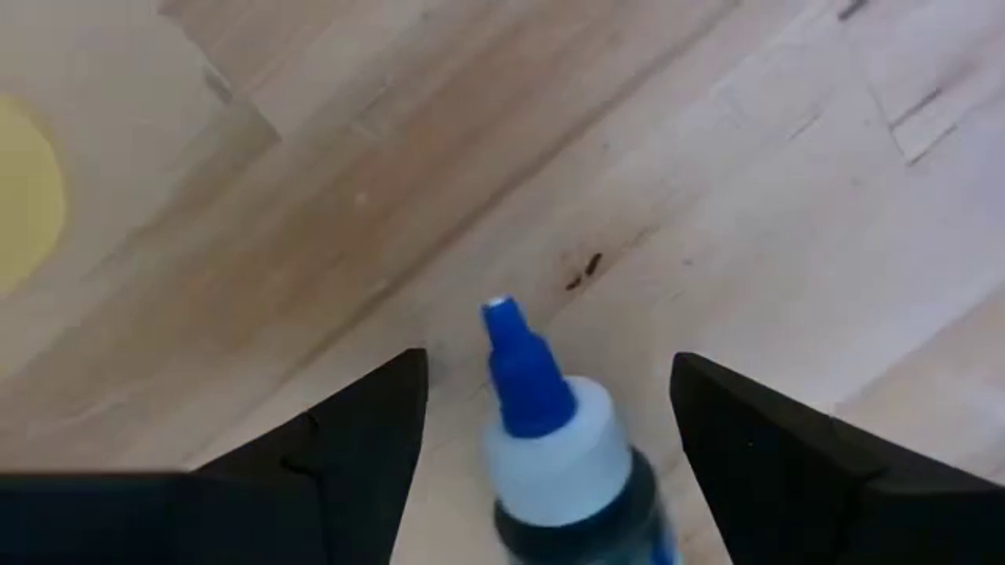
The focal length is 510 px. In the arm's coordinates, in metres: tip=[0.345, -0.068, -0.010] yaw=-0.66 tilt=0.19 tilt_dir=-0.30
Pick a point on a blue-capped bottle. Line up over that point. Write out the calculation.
Blue-capped bottle: pixel (548, 424)
Going straight down, the gripper lands at: (552, 372)
Error right in the image ≈ -0.004 m
Error up in the image ≈ -0.004 m
Image right, in the arm's axes = (cos(yaw), sin(yaw)) = (cos(-0.66), sin(-0.66)) = (0.790, -0.613)
Image up, in the arm's axes = (-sin(yaw), cos(yaw)) = (0.613, 0.790)
Move = error right × image right + error up × image up = -0.004 × (0.790, -0.613) + (-0.004) × (0.613, 0.790) = (-0.006, -0.001) m
New position = tip + move = (0.345, -0.068) + (-0.006, -0.001) = (0.339, -0.069) m
Distance to move = √((-0.006)² + (-0.001)²) = 0.006 m
Lined up already (within 0.02 m)? 0.006 < 0.02, so yes
